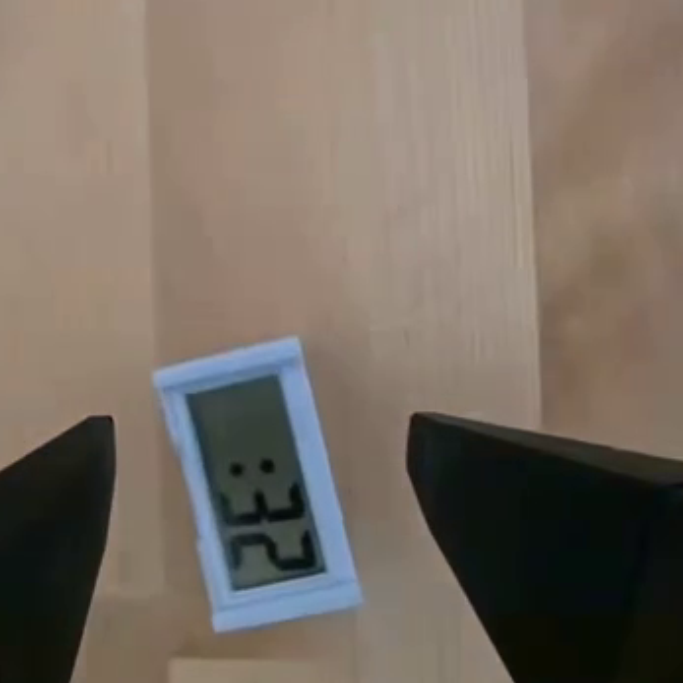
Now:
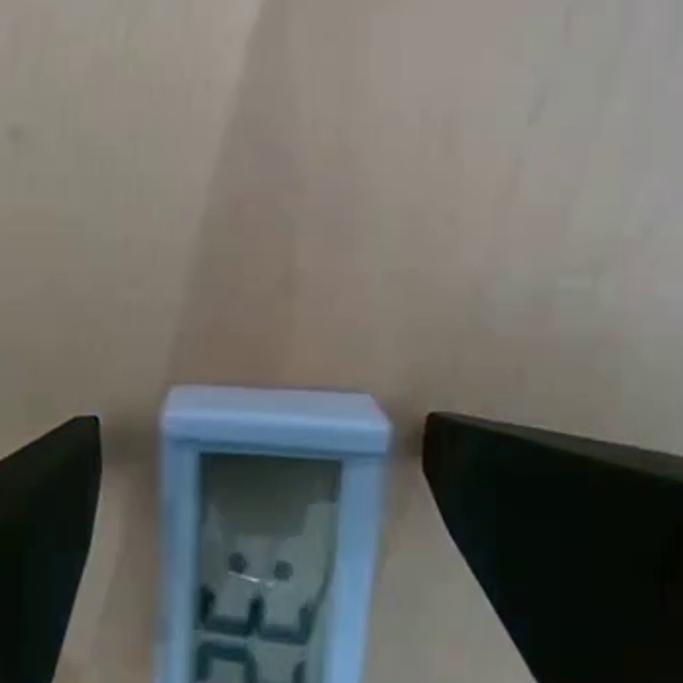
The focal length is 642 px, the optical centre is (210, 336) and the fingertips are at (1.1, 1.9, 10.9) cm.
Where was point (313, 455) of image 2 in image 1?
[257, 375]
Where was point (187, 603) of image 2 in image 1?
[210, 509]
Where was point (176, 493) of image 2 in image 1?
[178, 429]
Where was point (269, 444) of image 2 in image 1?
[226, 375]
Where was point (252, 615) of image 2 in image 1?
[259, 505]
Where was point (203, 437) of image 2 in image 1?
[184, 382]
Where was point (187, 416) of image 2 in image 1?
[169, 372]
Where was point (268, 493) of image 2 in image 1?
[238, 411]
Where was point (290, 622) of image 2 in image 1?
[285, 503]
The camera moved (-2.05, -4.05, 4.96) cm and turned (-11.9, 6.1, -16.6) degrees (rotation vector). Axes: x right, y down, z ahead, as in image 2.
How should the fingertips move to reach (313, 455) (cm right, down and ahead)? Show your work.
Match in image 1: (257, 375)
Lens distortion: small
With the camera's turn undone = (257, 375) rotated by (11.9, -6.1, 16.6) degrees = (196, 245)
Disparity in y = 245 - 455 = -210 px
Pixels from centre = 245 - 336 = -91 px
Depth = (focal length × move down - pixels from centre × move ahead) / disparity = (642 × (-4.05) - (-91) × 4.96) / (-210) = (-2600.1 - (-451.36)) / (-210) = -2148.74 / (-210) = 10.2 cm
Right of the camera = (x - centre x) × depth / focal length = (313 - 210) × 10.2 / 642 = 1.6 cm
Down from the camera = (y - centre y) × depth / focal length = (455 - 336) × 10.2 / 642 = 1.9 cm
Offset = (right, down, depth) - fingertips = (1.6, 1.9, 10.2) - (1.1, 1.9, 10.9) = (0.5, 0.0, -0.7) cm
Would closing now pinch that exact spot? yes
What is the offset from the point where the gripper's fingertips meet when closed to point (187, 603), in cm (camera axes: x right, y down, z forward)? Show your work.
Match in image 1: (210, 509)
Lens distortion: small
With the camera's turn undone = (210, 509) rotated by (11.9, -6.1, 16.6) degrees = (114, 358)
Disparity in y = 358 - 603 = -245 px
Pixels from centre = 358 - 336 = 22 px
Depth = (focal length × move down - pixels from centre × move ahead) / disparity = (642 × (-4.05) - 22 × 4.96) / (-245) = (-2600.1 - 109.12) / (-245) = -2709.22 / (-245) = 11.1 cm
Right of the camera = (x - centre x) × depth / focal length = (187 - 210) × 11.1 / 642 = -0.4 cm
Down from the camera = (y - centre y) × depth / focal length = (603 - 336) × 11.1 / 642 = 4.6 cm
Offset = (right, down, depth) - fingertips = (-0.4, 4.6, 11.1) - (1.1, 1.9, 10.9) = (-1.5, 2.7, 0.2) cm
Would closing now pinch that exact spot? no
